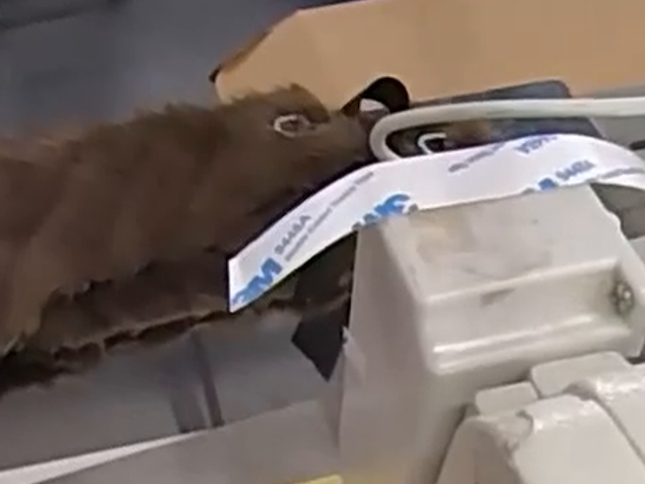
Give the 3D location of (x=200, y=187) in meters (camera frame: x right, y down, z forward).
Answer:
(-0.060, -0.026, 0.498)

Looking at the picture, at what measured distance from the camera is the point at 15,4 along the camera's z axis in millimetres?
2094

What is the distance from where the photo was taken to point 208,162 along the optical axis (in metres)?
0.504

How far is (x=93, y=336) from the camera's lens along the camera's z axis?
1.558 feet

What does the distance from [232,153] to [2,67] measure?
1.671m

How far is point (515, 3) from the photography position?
2.444ft

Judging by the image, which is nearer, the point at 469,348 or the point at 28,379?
the point at 469,348

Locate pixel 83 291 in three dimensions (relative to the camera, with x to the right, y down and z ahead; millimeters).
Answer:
(-111, 23, 472)

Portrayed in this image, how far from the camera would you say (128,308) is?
483mm

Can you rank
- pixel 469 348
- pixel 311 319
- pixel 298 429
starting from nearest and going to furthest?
pixel 469 348, pixel 298 429, pixel 311 319

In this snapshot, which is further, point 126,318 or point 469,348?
point 126,318

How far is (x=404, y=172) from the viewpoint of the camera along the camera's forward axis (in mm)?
208

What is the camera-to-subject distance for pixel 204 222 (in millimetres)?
495

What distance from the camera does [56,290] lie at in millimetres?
457

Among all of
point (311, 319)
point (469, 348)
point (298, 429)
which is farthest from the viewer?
point (311, 319)

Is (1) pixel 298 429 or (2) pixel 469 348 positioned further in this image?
(1) pixel 298 429

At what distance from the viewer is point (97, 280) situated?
1.550 feet

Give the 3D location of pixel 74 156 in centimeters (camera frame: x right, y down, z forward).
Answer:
(-12.2, -4.2, 49.6)

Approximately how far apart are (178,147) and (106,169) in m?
0.039

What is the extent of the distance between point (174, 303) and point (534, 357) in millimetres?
316

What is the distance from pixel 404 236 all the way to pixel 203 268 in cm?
30.5

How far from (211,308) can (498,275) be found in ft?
1.029

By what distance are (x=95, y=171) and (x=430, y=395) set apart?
13.08 inches
